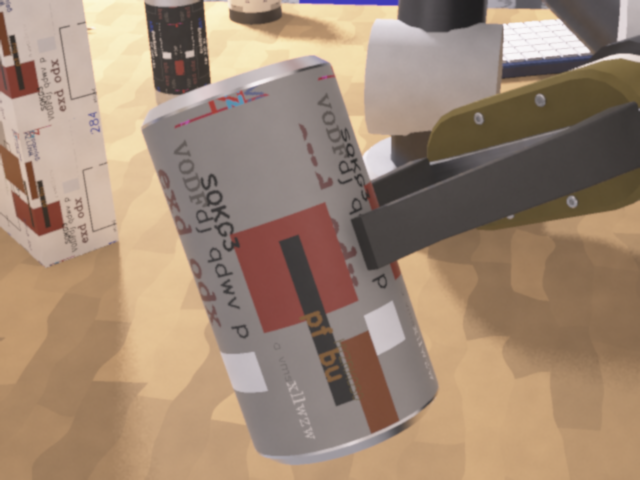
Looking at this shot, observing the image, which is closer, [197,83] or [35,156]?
[35,156]

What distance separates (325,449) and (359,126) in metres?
0.623

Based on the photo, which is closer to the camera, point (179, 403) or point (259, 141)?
point (259, 141)

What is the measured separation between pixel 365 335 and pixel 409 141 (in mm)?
436

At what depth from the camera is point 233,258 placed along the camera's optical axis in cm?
30.1

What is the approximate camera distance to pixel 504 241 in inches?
28.16

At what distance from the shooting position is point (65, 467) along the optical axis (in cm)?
52.3

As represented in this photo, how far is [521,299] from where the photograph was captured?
2.129 feet

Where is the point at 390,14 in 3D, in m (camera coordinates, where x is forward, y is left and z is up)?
(1.197, -0.086, 0.274)

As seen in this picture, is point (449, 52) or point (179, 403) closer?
point (179, 403)

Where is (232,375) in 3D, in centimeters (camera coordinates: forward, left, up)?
(32.1, 2.9, -4.4)

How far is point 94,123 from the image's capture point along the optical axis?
2.234 feet

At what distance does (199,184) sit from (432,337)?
13.43 inches

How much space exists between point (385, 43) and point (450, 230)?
404 millimetres

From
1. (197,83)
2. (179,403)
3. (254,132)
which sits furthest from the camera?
(197,83)

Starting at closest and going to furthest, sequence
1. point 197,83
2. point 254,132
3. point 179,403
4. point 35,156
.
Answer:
point 254,132 < point 179,403 < point 35,156 < point 197,83

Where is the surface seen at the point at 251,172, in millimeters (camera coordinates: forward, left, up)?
(295, 20, 20)

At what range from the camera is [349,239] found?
0.304m

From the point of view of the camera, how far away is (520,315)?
63.3 cm

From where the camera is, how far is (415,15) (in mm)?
705

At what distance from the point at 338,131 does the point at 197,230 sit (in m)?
0.054

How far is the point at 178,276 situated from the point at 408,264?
16.1 cm

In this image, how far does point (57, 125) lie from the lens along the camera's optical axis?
664mm
